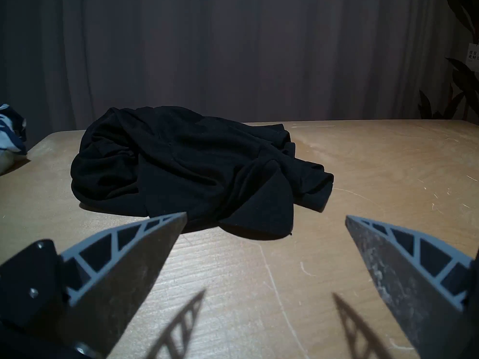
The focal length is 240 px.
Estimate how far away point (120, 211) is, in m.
0.211
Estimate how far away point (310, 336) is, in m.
0.125
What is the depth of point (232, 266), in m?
0.170
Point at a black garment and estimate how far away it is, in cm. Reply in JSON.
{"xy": [195, 166], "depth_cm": 21.4}
